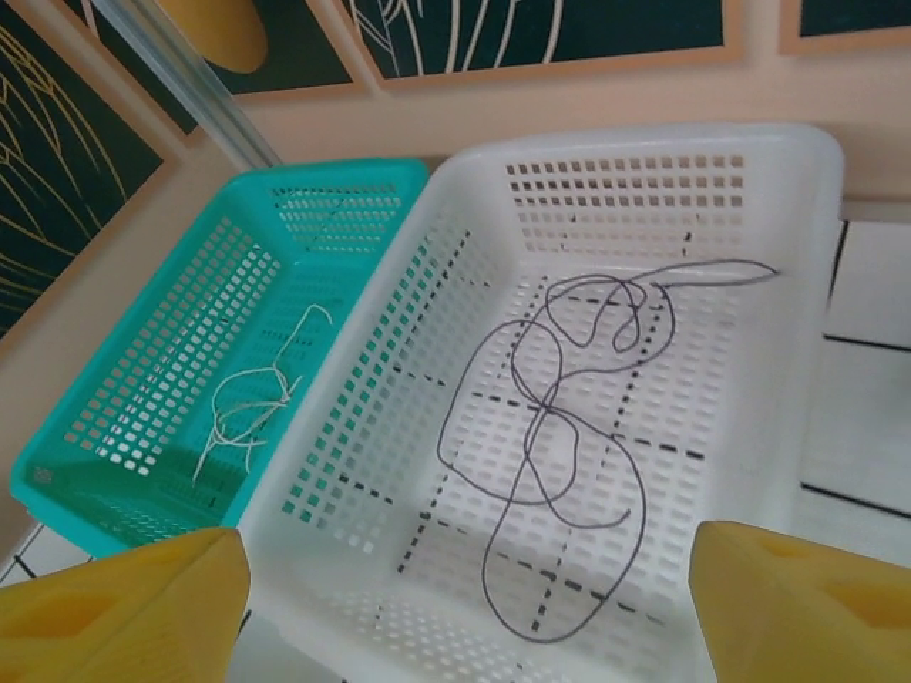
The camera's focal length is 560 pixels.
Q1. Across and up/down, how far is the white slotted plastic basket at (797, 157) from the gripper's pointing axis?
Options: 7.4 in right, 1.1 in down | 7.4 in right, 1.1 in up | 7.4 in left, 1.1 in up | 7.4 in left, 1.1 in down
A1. 7.4 in right, 1.1 in up

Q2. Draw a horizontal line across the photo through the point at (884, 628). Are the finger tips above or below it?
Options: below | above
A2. above

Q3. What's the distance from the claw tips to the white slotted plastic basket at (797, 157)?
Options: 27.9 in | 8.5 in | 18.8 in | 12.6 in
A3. 12.6 in

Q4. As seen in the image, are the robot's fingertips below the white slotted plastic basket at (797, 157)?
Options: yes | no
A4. yes

